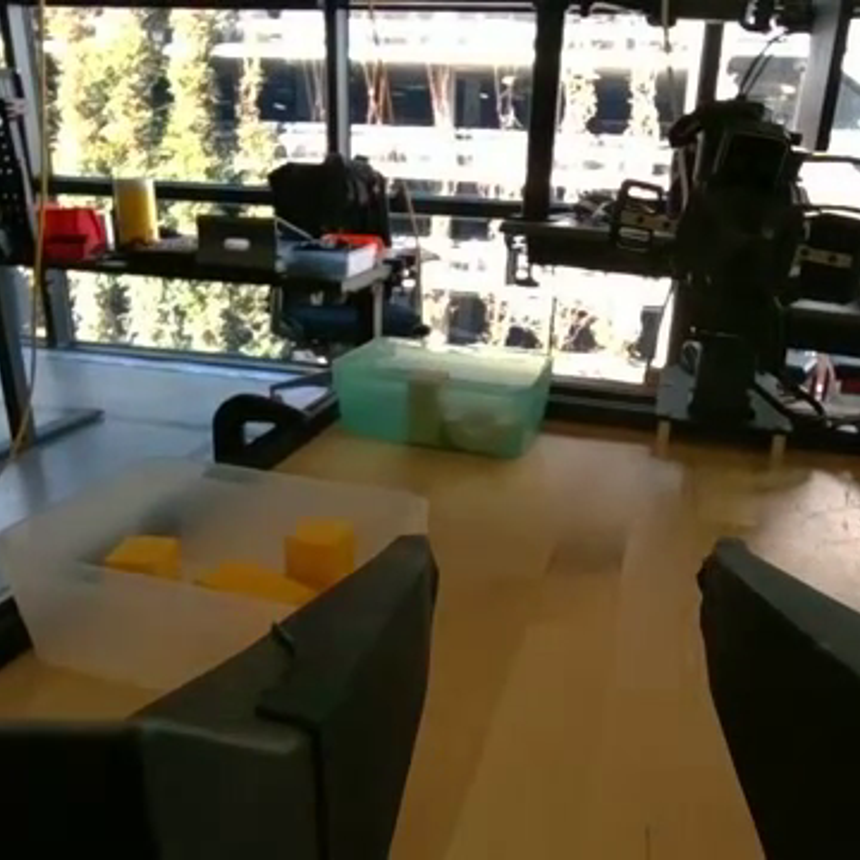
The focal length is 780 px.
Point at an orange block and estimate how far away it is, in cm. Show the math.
Location: (321, 545)
Edges: (285, 554), (354, 554)
Size in pixels = 354 − 285 = 69 px
Actual size ≈ 3.8 cm
Depth = focal length × actual size / size in pixels = 780 × 3.8 / 69 = 43.0 cm
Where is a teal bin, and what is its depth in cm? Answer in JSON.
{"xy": [452, 397], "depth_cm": 69.1}
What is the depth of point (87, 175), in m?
3.474
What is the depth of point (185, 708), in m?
0.061
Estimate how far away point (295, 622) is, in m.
0.077
